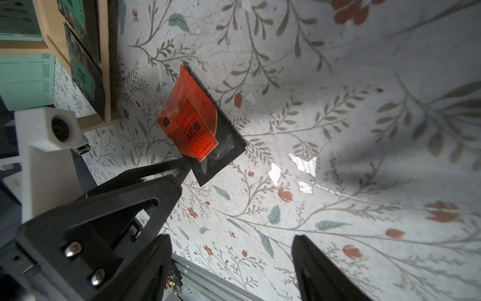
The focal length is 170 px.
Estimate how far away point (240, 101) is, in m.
0.132
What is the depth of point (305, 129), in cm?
11.1
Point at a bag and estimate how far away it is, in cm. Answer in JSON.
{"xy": [203, 134], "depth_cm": 16.4}
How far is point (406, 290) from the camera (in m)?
0.110
